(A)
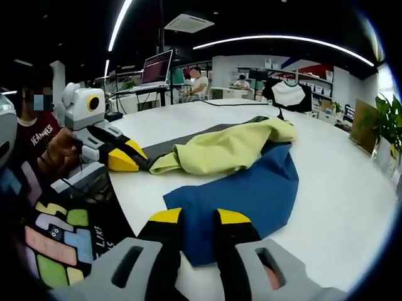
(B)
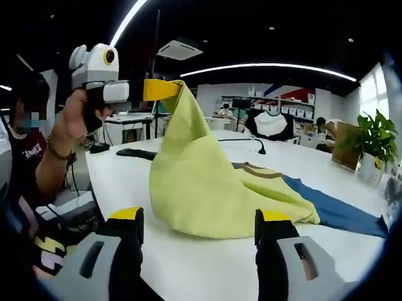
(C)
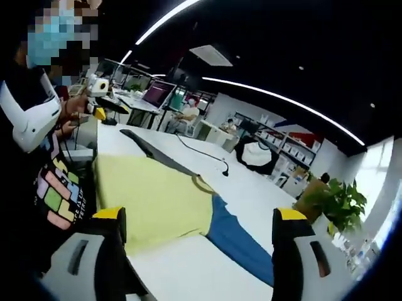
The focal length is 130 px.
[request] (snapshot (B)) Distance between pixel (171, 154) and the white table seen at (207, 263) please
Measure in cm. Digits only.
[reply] 14.8
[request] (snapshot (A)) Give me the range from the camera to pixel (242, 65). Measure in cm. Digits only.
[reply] 470.5
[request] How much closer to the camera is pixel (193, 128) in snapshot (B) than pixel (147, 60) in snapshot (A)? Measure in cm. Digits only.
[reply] 65.1
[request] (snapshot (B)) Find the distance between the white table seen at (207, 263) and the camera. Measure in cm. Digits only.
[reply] 11.0
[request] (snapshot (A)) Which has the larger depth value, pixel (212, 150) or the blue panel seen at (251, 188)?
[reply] pixel (212, 150)
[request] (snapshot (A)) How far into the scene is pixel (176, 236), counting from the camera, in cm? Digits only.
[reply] 6.8
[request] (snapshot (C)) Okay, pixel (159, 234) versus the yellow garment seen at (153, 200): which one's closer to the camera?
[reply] pixel (159, 234)
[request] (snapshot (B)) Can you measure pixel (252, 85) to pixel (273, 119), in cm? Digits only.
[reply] 470.0
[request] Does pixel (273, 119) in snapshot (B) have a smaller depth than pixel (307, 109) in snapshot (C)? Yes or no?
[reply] Yes
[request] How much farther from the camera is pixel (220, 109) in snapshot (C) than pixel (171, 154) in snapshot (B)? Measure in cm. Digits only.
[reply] 643.5
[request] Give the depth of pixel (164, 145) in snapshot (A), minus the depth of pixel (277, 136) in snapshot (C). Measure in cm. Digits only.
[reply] -432.9
